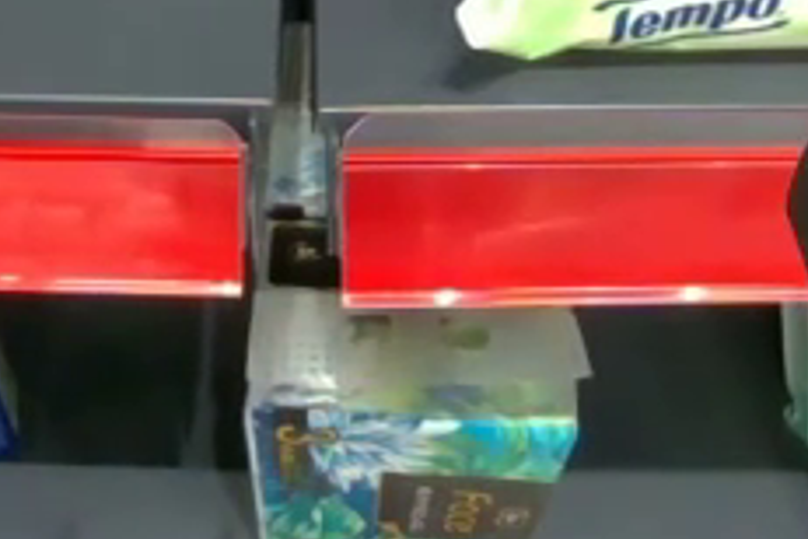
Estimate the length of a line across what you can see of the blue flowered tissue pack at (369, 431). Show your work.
Real span ≈ 13.1 cm
Opposite edges: (248, 423), (572, 446)
Apparent span = √((572 − 248)² + (446 − 423)²) = 325 px
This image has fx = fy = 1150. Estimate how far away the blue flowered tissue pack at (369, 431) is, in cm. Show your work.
Distance from the camera = focal length × real span / apparent span = 1150 × 13.1 / 325 = 46.4 cm
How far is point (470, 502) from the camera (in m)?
0.515
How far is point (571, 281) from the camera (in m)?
0.275
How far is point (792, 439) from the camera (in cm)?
63.5
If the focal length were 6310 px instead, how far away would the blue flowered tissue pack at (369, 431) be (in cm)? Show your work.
Distance from the camera = focal length × real span / apparent span = 6310 × 13.1 / 325 = 254.3 cm
